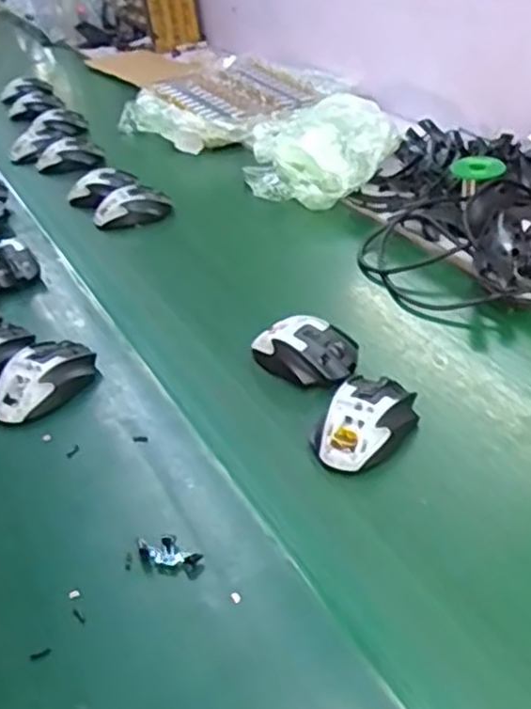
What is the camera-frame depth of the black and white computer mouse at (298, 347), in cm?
75.4
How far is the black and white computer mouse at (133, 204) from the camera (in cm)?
110.4
